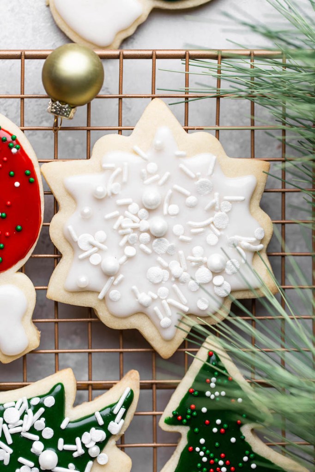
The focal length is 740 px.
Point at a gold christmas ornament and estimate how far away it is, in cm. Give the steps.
Position in the image: (72, 79)
Endpoints: (54, 126), (82, 45)
Apparent size = √((82 − 54)² + (126 − 45)²) = 86 px
Real size ≈ 3.0 cm
Distance = focal length × real size ÷ apparent size = 740 × 3.0 ÷ 86 = 25.8 cm
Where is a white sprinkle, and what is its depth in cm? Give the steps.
Position in the image: (112, 179)
Endpoints: (108, 196), (118, 167)
Apparent size = √((118 − 108)² + (196 − 167)²) = 31 px
Real size ≈ 1.1 cm
Distance = focal length × real size ÷ apparent size = 740 × 1.1 ÷ 31 = 26.3 cm
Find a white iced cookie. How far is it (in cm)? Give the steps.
Position in the image: (157, 229)
Endpoints: (53, 273), (263, 184)
Apparent size = √((263 − 53)² + (273 − 184)²) = 228 px
Real size ≈ 8.5 cm
Distance = focal length × real size ÷ apparent size = 740 × 8.5 ÷ 228 = 27.6 cm
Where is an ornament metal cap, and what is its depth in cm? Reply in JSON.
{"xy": [61, 109], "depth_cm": 26.6}
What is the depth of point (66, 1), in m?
0.285
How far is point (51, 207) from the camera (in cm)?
29.0
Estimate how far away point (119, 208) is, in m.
0.274
